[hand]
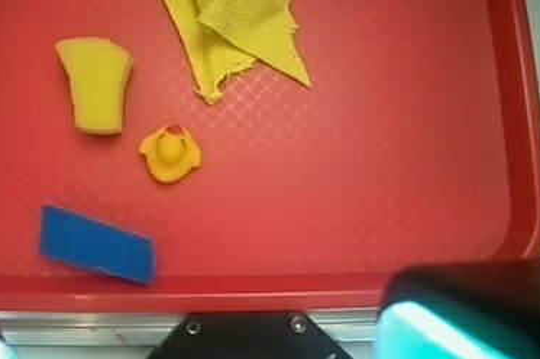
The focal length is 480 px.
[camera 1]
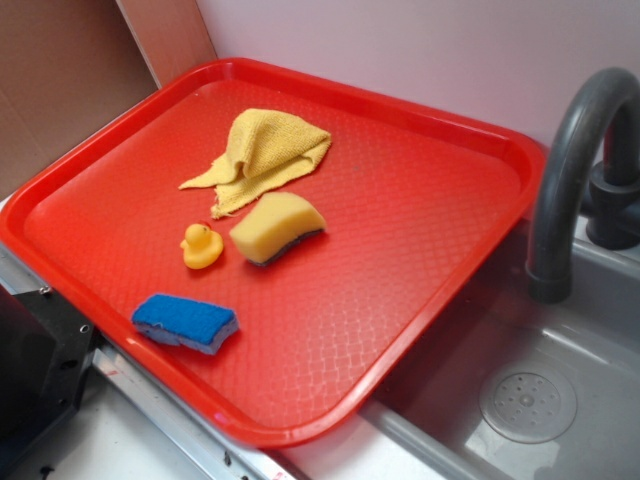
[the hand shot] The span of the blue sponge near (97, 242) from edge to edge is 26 millimetres.
